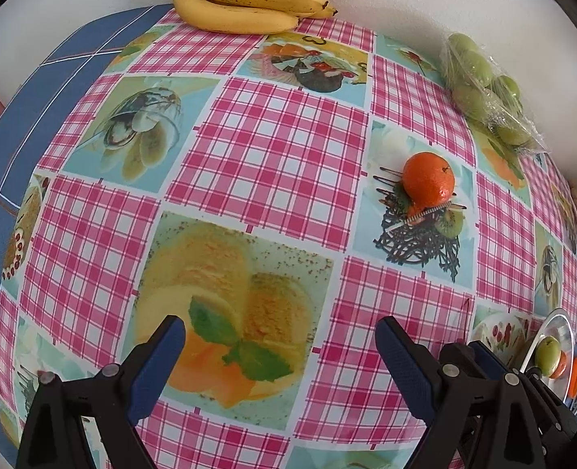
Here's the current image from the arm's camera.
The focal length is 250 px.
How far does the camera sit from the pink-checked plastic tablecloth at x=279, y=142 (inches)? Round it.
7 inches

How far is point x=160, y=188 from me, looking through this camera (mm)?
151 millimetres

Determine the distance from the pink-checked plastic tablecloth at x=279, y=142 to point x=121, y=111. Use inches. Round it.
6 inches

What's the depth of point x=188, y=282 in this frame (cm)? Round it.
14 centimetres

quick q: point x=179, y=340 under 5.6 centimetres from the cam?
no

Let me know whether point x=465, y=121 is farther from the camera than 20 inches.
no

